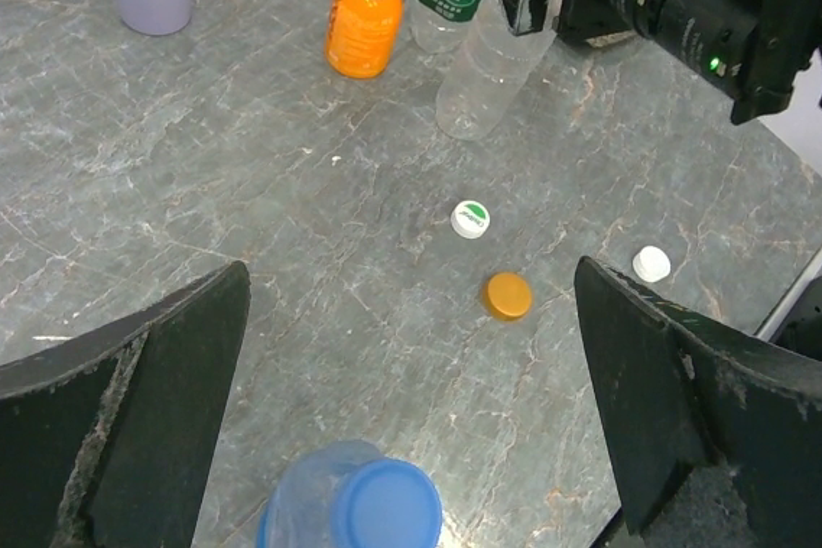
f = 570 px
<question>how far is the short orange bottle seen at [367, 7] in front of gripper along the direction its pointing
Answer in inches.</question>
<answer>14.1 in from the fingertips.</answer>
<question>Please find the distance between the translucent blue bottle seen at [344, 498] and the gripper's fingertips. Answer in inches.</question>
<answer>The translucent blue bottle seen at [344, 498] is 2.9 in away.</answer>
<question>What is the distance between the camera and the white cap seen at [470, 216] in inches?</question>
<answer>Maybe 19.2 in.</answer>
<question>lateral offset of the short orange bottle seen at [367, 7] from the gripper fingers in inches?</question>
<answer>1.6 in to the left, roughly.</answer>
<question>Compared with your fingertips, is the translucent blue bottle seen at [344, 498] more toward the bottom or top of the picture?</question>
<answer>The translucent blue bottle seen at [344, 498] is nearer the bottom of the picture than the fingertips.</answer>
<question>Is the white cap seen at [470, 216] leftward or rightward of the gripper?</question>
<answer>Easy: right.</answer>
